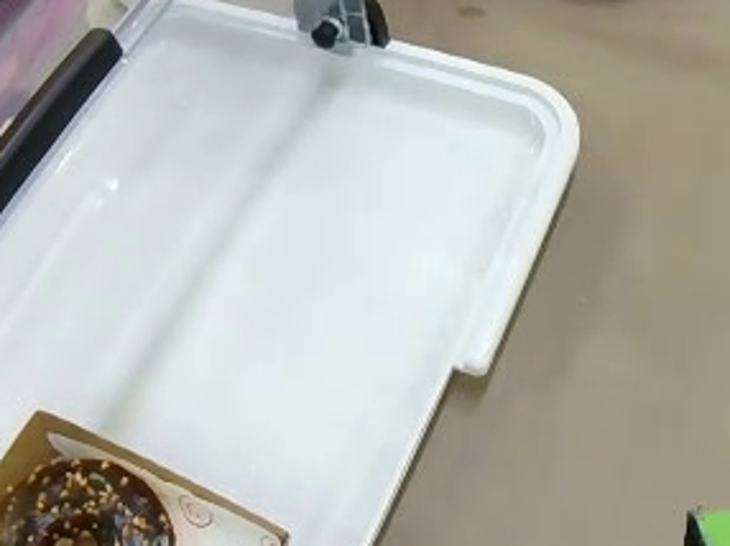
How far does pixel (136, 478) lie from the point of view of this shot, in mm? That's 398 mm.
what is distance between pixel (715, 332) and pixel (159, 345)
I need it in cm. About 28.3 cm.
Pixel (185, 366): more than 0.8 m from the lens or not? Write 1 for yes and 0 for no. 0
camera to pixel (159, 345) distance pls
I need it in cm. Pixel (159, 345) sits about 46.6 cm away.
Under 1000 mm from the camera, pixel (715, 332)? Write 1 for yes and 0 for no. 1
